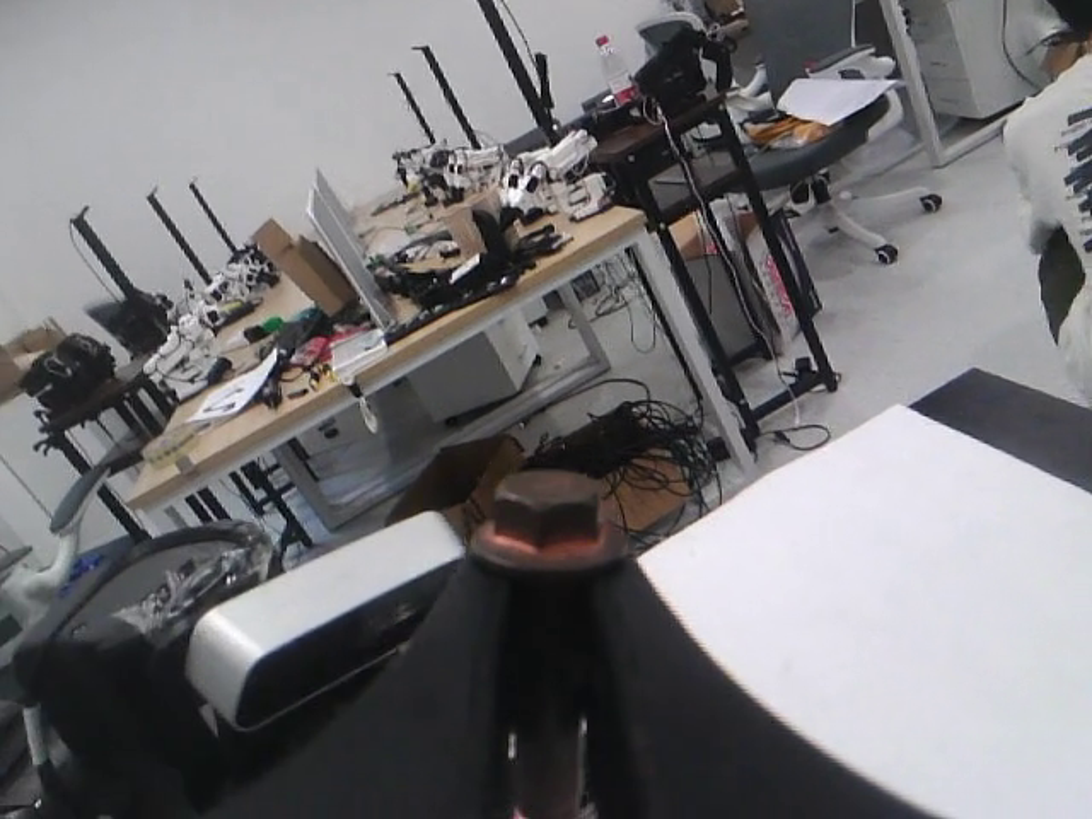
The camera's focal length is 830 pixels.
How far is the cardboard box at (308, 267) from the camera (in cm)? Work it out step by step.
Actual size ≈ 27.2 cm
Opposite edges: (264, 223), (345, 304)
Size in pixels = √((345 − 264)² + (304 − 223)²) = 115 px
Distance from the camera = focal length × actual size / size in pixels = 830 × 27.2 / 115 = 196.3 cm
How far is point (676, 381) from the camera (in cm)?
268.6
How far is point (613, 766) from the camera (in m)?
0.090
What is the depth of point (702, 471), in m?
2.017
